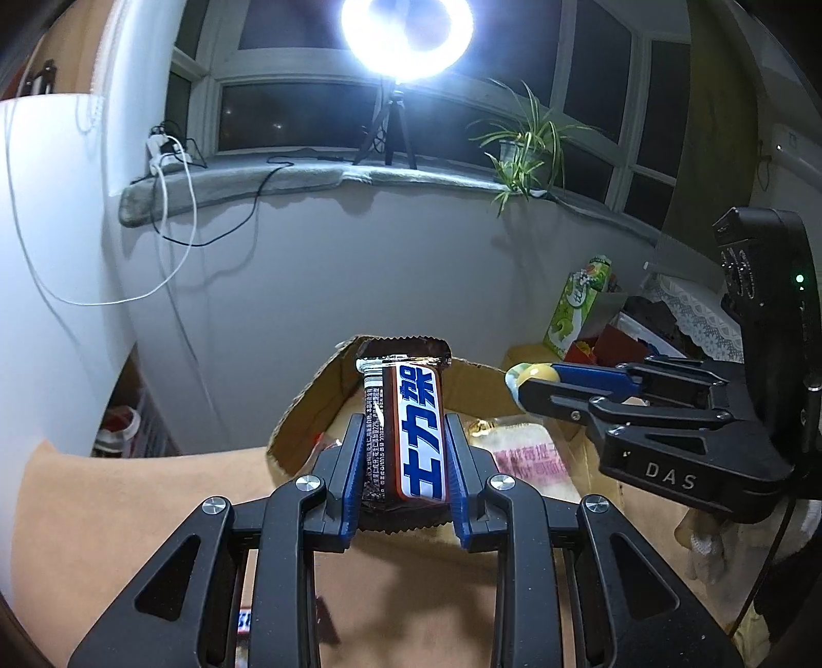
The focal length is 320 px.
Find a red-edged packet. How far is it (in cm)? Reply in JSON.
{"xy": [406, 465], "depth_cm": 9.3}
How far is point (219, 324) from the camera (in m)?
0.56
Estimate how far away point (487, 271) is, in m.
0.71
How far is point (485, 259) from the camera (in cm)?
69.2
